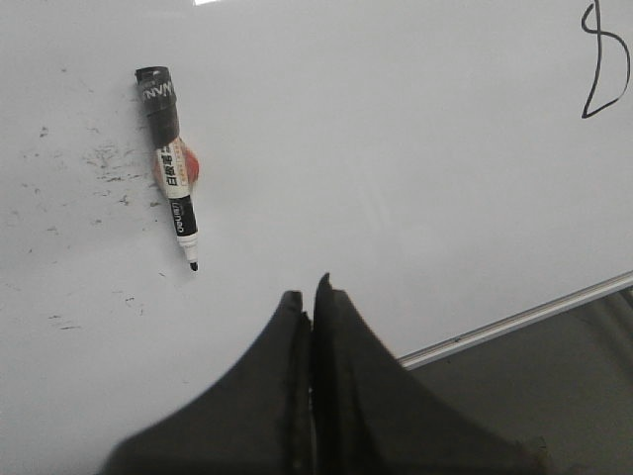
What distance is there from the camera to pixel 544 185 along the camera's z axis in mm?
435

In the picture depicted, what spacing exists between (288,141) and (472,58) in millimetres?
155

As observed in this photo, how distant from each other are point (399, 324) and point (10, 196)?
325 mm

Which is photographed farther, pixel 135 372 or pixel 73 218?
pixel 135 372

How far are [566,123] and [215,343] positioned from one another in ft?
1.15

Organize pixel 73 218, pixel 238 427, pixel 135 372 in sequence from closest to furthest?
pixel 238 427 < pixel 73 218 < pixel 135 372

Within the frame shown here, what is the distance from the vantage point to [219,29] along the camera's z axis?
0.32 metres

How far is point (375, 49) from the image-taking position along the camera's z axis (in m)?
0.35

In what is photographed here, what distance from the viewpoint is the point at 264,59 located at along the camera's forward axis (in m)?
0.33

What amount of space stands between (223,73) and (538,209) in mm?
302

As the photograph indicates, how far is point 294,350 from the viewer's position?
0.306 ft

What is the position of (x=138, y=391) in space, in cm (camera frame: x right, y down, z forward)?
(-14.6, 14.4, 40.0)

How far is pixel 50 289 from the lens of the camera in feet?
1.15

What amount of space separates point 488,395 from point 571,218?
79.0cm

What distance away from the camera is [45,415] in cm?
38.4

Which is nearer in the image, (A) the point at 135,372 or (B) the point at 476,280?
(A) the point at 135,372

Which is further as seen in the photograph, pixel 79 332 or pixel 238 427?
pixel 79 332

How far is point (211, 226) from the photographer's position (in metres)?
0.37

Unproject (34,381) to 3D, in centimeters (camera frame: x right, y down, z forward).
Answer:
(-21.5, 12.6, 37.1)

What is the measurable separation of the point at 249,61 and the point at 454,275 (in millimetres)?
261

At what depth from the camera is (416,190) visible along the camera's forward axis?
0.40 meters

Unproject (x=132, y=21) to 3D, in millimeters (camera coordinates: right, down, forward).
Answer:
(-115, -121, 304)

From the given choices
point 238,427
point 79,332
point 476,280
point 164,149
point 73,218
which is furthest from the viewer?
point 476,280
